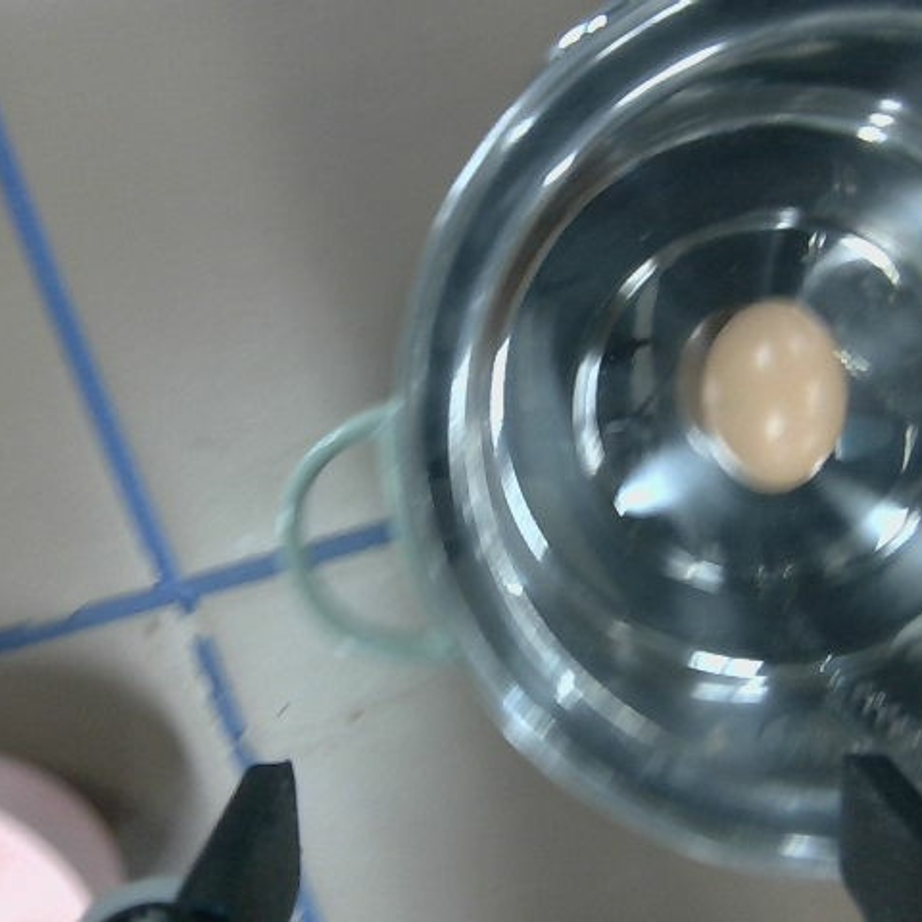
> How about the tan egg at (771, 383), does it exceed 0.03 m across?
Yes
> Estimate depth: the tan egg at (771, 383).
0.266 m
